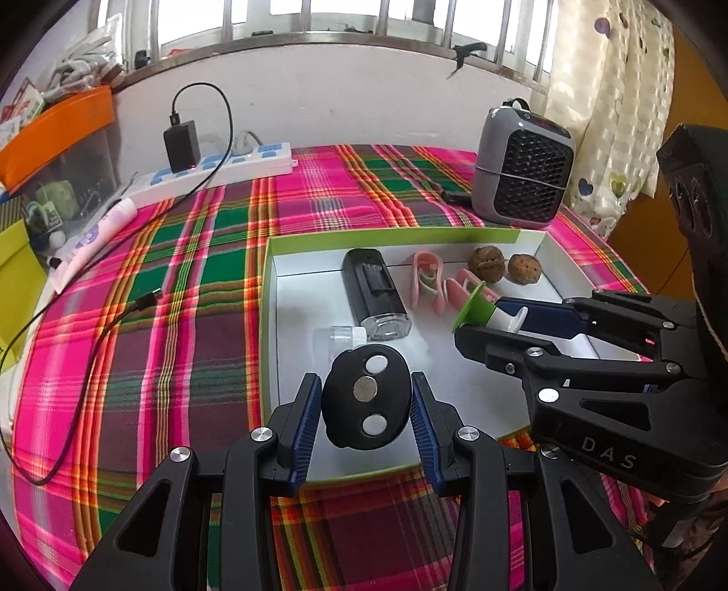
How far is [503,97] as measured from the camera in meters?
0.441

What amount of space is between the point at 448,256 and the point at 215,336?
178mm

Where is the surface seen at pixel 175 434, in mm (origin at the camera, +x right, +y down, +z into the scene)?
(-102, 68, 115)

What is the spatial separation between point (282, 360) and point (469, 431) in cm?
10.8

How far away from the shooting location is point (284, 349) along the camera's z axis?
0.156m

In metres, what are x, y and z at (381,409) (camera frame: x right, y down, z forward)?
(0.007, 0.039, 0.105)

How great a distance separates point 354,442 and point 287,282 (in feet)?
0.409

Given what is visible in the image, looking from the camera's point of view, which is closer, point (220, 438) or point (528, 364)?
point (528, 364)

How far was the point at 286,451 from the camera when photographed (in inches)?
2.79

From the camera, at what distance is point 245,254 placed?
0.210 metres

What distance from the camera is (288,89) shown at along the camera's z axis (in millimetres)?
365

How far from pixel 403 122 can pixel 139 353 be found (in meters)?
0.563

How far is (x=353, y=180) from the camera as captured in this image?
0.317 metres

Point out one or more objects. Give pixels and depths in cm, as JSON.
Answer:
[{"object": "plaid cloth", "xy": [182, 282], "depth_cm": 18.7}, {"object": "white tray", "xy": [300, 300], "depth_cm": 18.1}, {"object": "black oval disc", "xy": [366, 396], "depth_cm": 10.9}]

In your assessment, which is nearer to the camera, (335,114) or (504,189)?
(504,189)

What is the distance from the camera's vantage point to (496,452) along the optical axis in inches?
2.61

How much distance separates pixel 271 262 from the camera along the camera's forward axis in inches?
6.89

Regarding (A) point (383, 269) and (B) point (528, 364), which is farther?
(A) point (383, 269)
